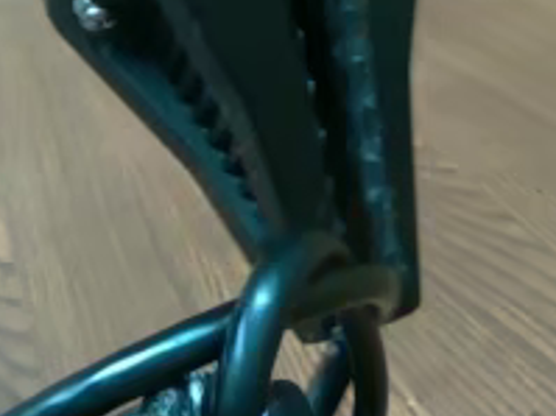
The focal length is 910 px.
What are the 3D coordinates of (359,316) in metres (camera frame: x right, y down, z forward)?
(0.011, 0.014, 0.123)

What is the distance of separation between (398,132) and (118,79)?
0.172ft

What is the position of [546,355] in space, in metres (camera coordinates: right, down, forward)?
(0.130, 0.070, 0.457)

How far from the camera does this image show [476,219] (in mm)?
550

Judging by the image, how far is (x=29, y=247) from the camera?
0.575 metres

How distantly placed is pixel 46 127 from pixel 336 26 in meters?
0.614

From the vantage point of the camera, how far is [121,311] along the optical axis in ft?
1.688

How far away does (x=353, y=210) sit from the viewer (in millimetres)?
125

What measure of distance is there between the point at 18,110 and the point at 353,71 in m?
0.653

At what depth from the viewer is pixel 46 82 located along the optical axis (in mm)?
767

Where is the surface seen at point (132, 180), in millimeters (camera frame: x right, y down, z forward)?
(-100, -20, 624)

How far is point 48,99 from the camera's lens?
29.15 inches

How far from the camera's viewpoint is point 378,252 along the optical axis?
0.126 metres

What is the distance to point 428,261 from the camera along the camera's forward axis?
1.714 ft

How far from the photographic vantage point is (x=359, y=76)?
0.400 ft
